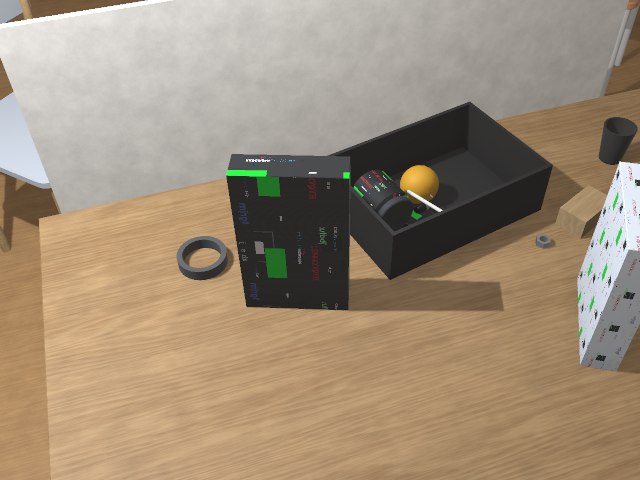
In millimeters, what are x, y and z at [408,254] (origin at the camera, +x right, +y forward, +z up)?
(166, 1310, -27)

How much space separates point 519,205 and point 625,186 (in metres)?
0.335

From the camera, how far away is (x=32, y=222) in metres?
2.391

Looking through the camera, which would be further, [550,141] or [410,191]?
[550,141]

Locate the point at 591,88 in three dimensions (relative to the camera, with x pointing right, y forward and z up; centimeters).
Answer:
(84.3, 216.2, 47.0)

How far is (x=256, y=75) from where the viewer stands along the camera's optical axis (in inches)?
69.61

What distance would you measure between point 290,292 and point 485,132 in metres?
0.588

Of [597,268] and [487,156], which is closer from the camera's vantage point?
[597,268]

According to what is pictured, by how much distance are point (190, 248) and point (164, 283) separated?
92 mm

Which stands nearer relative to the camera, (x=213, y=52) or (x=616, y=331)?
(x=616, y=331)

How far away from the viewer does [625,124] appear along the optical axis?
1.537 meters

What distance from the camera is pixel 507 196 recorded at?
1.361 m

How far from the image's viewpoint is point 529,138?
5.357 feet

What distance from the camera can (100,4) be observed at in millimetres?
3509

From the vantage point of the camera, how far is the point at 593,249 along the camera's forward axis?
1.219 metres

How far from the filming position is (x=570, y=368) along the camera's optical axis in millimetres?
1184

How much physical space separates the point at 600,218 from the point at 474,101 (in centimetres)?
92.9

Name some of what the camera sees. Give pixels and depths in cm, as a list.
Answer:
- box (292, 229): 114.2 cm
- block (581, 211): 138.9 cm
